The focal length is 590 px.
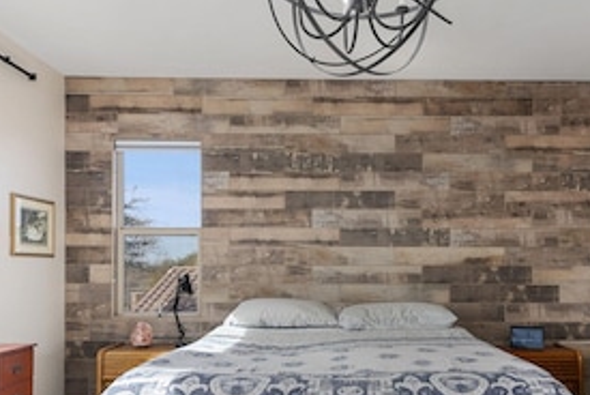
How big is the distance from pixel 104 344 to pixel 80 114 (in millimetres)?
1741

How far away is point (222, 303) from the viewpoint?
14.5 ft

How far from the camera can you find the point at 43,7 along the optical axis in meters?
3.58

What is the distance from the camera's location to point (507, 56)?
4.05 m

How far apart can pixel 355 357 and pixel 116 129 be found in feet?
9.23

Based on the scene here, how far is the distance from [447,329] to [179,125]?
2.49m

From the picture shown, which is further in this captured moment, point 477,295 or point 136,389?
point 477,295

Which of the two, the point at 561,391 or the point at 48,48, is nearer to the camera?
the point at 561,391

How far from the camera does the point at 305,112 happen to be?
4569 mm

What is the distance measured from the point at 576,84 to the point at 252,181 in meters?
2.59

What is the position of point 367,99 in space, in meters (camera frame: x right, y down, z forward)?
(0.57, -0.71, 4.55)

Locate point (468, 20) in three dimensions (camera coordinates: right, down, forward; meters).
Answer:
(1.03, -1.01, 3.51)

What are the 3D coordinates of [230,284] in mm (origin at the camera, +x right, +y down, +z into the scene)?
(-469, 675, 4438)

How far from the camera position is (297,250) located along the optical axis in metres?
4.46

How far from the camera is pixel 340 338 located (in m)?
3.41

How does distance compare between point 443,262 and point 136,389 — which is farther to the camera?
point 443,262

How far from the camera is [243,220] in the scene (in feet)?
14.8

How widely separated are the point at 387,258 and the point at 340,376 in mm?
2151

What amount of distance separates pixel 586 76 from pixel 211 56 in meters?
2.75

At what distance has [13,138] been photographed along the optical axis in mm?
4065

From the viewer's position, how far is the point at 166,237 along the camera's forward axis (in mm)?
4583
